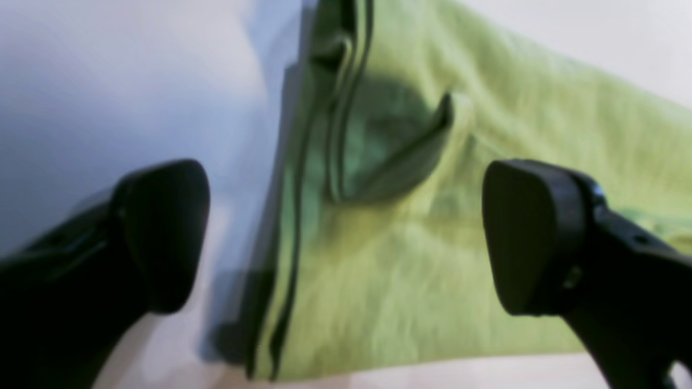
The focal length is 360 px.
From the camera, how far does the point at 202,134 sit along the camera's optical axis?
13.0 cm

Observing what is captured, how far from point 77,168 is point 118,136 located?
16 mm

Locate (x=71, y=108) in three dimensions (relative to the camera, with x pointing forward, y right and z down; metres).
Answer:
(0.116, -0.087, -0.027)

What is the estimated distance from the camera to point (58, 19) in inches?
4.50

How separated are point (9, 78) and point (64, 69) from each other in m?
0.015

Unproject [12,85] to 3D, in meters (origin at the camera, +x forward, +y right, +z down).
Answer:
(0.111, -0.100, -0.033)

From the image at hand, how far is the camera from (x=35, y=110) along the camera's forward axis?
0.113 meters

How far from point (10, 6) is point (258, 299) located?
0.396 ft

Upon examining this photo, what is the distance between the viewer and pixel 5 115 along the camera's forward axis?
11.0 centimetres

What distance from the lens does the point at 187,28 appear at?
4.97 inches

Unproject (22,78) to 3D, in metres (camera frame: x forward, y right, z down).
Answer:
(0.111, -0.098, -0.035)

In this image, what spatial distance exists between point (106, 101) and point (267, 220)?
0.065m

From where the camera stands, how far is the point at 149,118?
0.406 feet

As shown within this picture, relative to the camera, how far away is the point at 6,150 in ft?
0.362

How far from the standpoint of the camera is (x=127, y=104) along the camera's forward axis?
4.77 inches

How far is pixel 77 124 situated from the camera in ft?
0.383

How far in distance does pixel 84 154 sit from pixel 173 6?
5.7 centimetres
